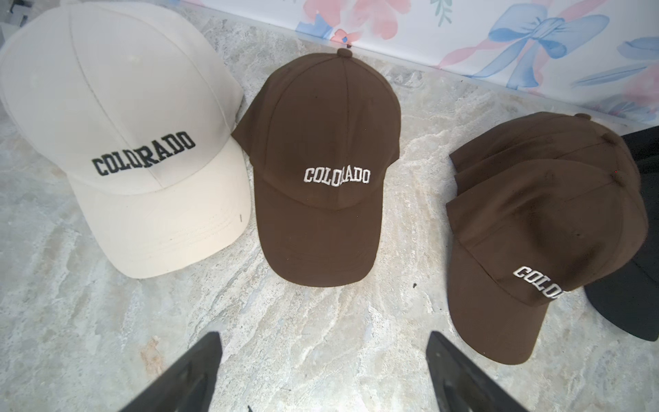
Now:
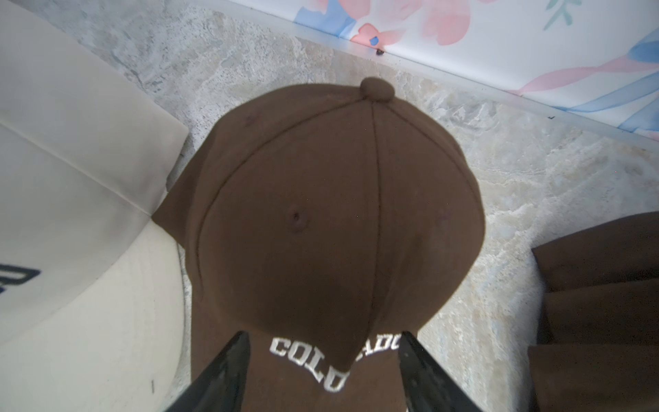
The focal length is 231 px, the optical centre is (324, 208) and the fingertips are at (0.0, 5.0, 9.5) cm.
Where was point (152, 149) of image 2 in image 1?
[232, 97]
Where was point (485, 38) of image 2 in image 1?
[408, 33]
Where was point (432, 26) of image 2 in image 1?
[377, 28]
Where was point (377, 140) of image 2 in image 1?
[346, 71]
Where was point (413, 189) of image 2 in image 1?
[361, 88]
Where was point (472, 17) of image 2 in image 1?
[398, 21]
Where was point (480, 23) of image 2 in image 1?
[403, 25]
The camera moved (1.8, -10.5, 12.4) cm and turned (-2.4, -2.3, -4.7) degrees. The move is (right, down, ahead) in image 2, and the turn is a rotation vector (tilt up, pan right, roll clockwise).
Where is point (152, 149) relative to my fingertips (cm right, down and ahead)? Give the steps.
In image 1: (232, 97)
Lens distortion: small
Corrected for the turn = (232, 97) rotated by (2.4, 2.3, 4.7) degrees = (250, 80)
Shift in x = 250 − 152 = 98 px
Pixels from centre = 250 − 324 = -74 px
Depth = (focal length × move right − pixels from centre × move ahead) ÷ shift = (231 × 1.8 − (-74) × 12.4) ÷ 98 = (415.8 − (-917.6)) ÷ 98 = 1333.4 ÷ 98 = 13.6 cm
Right of the camera ≈ -10.2 cm
Down from the camera ≈ -3.3 cm
From the fingertips = (right, down, depth) − fingertips = (-10.2, -3.3, 13.6) − (0.0, 5.0, 9.5) = (-10.2, -8.3, 4.1) cm
Between the fingers? no
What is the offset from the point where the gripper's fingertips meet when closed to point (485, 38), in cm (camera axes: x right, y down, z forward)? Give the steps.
In image 1: (408, 33)
Lens distortion: small
Corrected for the turn = (408, 33) rotated by (2.4, 2.3, 4.7) degrees = (437, 22)
Shift in x = 437 − 485 = -48 px
Pixels from centre = 437 − 324 = 113 px
Depth = (focal length × move right − pixels from centre × move ahead) ÷ shift = (231 × 1.8 − 113 × 12.4) ÷ (-48) = (415.8 − 1401.2) ÷ (-48) = -985.4 ÷ (-48) = 20.5 cm
Right of the camera ≈ 14.3 cm
Down from the camera ≈ -14.2 cm
From the fingertips = (right, down, depth) − fingertips = (14.3, -14.2, 20.5) − (0.0, 5.0, 9.5) = (14.3, -19.2, 11.0) cm
Between the fingers? no
